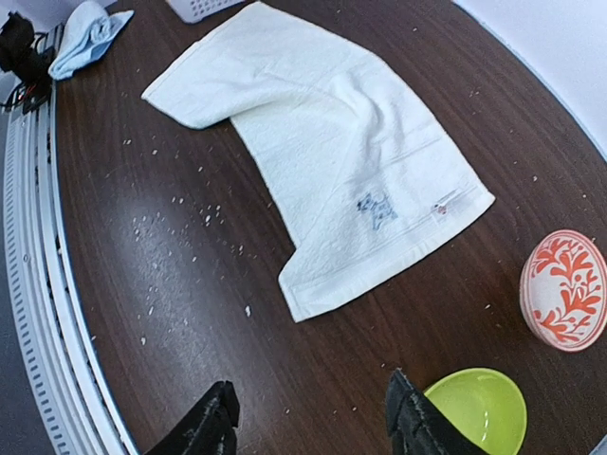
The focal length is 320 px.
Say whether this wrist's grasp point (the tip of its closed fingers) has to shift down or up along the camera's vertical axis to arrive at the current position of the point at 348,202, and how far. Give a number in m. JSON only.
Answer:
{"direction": "up", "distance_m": 0.077}

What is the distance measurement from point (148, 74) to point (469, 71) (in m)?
0.47

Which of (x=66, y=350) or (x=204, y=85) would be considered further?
(x=204, y=85)

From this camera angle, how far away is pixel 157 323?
0.29 metres

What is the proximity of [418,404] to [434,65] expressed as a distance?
0.43 metres

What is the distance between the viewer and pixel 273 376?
0.885ft

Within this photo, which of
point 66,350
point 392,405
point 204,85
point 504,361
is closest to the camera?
point 392,405

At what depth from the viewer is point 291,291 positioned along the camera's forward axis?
11.45 inches

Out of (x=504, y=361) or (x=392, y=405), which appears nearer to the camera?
(x=392, y=405)

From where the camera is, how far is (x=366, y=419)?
0.827 ft

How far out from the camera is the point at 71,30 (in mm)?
431

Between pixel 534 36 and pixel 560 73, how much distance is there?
72 mm

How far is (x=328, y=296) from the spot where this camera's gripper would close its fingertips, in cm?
19.8

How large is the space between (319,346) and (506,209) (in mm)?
247

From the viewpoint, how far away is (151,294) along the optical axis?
0.30 metres

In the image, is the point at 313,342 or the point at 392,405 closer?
the point at 392,405

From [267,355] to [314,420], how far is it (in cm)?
7.4

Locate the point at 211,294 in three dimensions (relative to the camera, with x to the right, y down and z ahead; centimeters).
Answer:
(-9.4, 6.6, 29.7)

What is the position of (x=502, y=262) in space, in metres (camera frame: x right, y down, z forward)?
(0.201, 0.038, 0.291)

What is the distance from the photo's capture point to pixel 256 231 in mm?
315

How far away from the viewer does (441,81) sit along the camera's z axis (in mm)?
370

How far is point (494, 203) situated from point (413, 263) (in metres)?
0.12

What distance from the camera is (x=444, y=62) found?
0.38m

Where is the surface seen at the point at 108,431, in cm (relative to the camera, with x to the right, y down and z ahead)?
(-21.6, 22.3, 25.0)

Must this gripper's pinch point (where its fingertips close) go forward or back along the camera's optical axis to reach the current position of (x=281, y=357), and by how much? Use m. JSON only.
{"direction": "forward", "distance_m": 0.183}

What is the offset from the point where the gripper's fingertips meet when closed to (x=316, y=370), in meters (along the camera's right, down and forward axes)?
(0.006, 0.076, 0.178)

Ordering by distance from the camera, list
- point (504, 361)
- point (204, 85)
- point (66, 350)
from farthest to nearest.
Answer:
point (204, 85), point (66, 350), point (504, 361)
